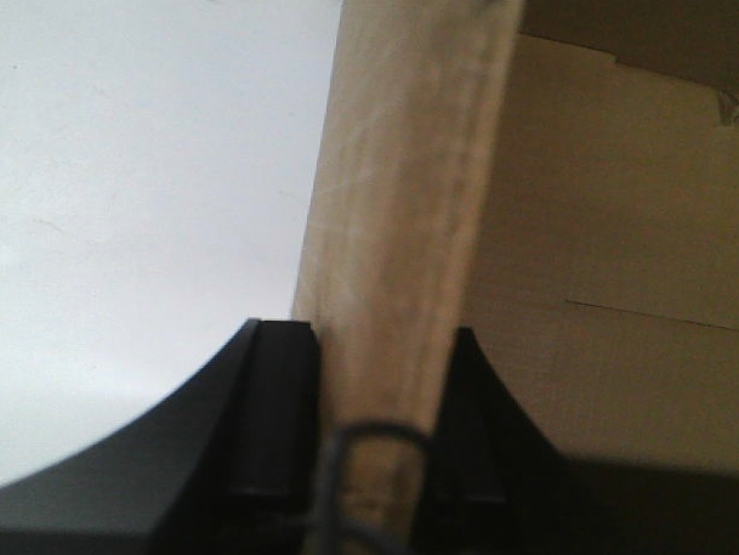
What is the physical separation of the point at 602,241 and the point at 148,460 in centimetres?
32.4

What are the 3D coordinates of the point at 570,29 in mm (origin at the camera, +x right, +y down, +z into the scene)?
(110, -135, 327)

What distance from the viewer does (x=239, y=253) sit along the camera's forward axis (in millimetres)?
376

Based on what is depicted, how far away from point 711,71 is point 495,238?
0.502 ft

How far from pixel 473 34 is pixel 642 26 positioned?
0.980ft

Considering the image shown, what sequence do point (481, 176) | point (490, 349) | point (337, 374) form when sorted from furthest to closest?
point (490, 349), point (337, 374), point (481, 176)

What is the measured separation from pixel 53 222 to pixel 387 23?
12.43 inches

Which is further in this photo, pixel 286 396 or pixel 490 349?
pixel 490 349

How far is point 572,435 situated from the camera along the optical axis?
342 mm

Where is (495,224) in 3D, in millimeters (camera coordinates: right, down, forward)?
(70, -30, 336)

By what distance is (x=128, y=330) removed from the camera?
14.09 inches

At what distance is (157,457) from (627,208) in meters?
0.336

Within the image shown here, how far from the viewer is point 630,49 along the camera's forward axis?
1.087ft

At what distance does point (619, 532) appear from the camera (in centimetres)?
6.9

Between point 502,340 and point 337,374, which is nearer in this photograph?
point 337,374

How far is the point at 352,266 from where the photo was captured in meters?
0.091

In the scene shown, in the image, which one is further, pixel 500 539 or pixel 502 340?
pixel 502 340

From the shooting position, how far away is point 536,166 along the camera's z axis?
342mm

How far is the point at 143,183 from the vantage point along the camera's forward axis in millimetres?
365

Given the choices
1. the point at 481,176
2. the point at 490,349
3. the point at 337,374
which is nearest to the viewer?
the point at 481,176

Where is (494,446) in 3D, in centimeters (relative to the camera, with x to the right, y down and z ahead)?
(1.7, 2.3, 8.4)

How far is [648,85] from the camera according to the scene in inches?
13.81

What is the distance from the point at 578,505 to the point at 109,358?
0.332 m
